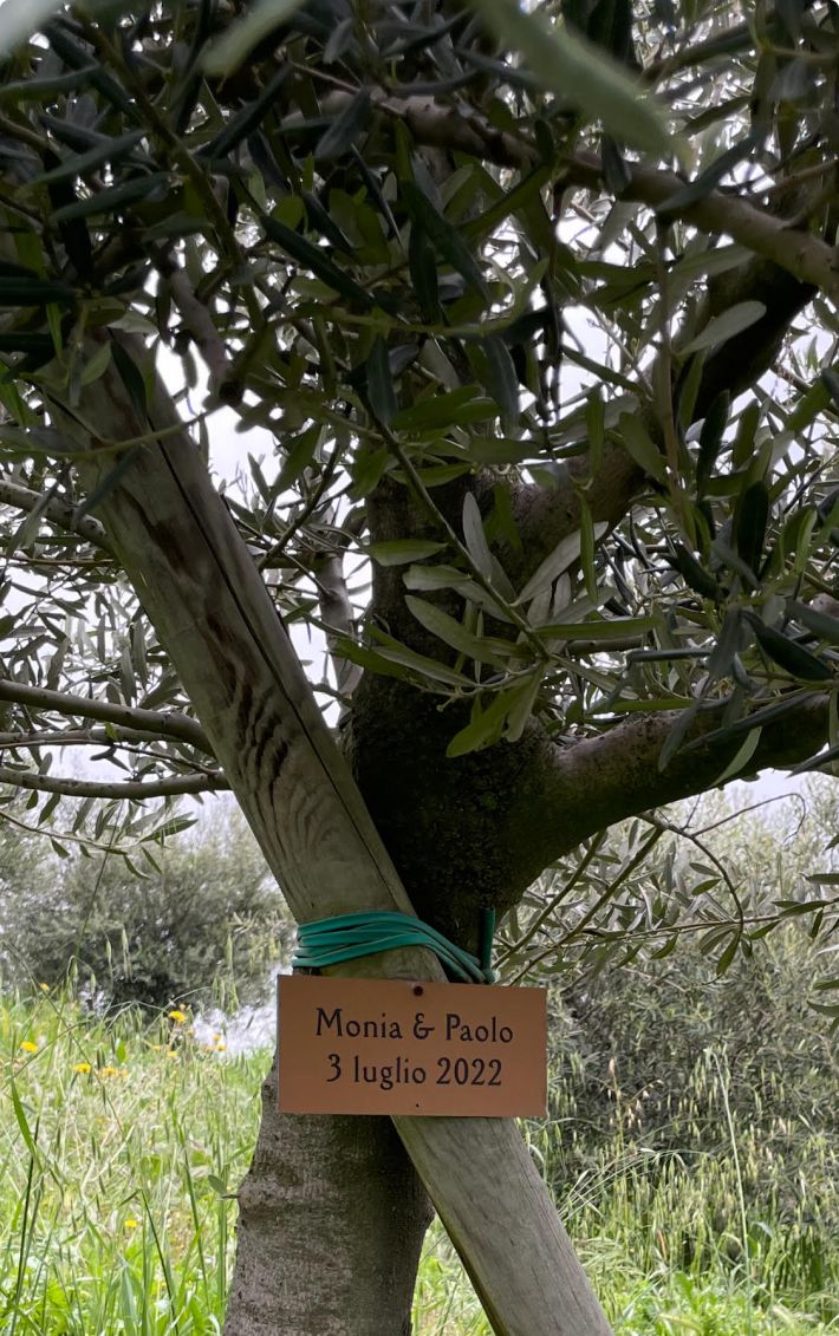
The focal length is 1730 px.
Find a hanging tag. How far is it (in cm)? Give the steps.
Location: (410, 1048)
Edge pixels: (279, 1042), (544, 1056)
Apparent size = √((544 - 279)² + (1056 - 1042)²) = 265 px
Real size ≈ 15.1 cm
Distance = focal length × real size / apparent size = 1730 × 15.1 / 265 = 98.6 cm
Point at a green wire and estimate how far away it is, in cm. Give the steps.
Location: (388, 939)
Edge pixels: (297, 937), (489, 950)
Apparent size = √((489 - 297)² + (950 - 937)²) = 192 px
Real size ≈ 11.0 cm
Distance = focal length × real size / apparent size = 1730 × 11.0 / 192 = 99.1 cm
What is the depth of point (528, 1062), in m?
1.021
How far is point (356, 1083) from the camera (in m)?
0.978
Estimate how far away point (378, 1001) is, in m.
0.981
